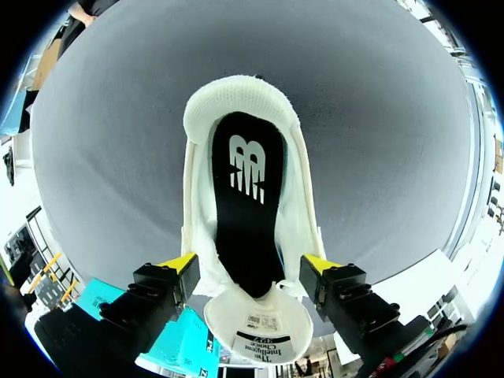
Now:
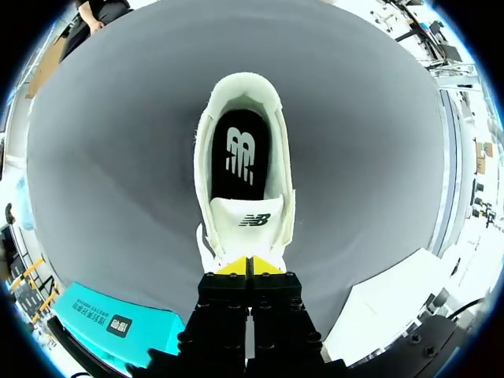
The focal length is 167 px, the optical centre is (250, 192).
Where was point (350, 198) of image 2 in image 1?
[375, 205]
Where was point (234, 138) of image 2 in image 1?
[238, 148]
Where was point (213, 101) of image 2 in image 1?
[192, 123]
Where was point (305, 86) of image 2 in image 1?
[329, 71]
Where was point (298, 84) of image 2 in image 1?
[321, 69]
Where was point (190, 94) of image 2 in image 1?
[184, 89]
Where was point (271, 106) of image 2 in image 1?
[284, 122]
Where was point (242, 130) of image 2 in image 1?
[249, 138]
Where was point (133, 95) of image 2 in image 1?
[122, 97]
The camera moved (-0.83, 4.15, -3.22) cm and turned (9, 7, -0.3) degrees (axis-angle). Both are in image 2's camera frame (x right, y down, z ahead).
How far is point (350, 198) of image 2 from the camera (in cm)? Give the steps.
Match in image 1: (375, 205)
Lens distortion: too large to triangulate
Estimated depth: about 23.8 cm
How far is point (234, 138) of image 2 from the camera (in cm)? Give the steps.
Match in image 1: (238, 148)
Lens distortion: small
With the camera's turn undone = (238, 148) rotated by (-9, -7, 0.3) degrees = (218, 175)
Parallax in y = 175 - 138 = 37 px
Pixels from centre = 175 - 192 = -17 px
Depth = (focal length * move down - pixels from centre * move ahead) / parallax = (167 * 4.15 - (-17) * (-3.22)) / 37 = (693.05 - 54.74) / 37 = 638.31 / 37 = 17.3 cm
